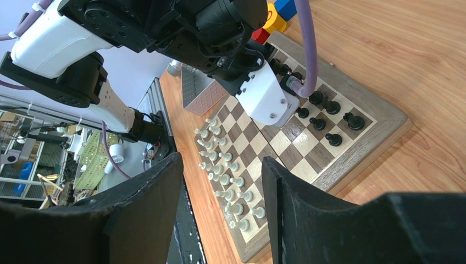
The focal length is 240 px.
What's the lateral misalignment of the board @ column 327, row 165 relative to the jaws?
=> Right by 12.6 centimetres
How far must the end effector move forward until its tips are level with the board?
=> 7.2 centimetres
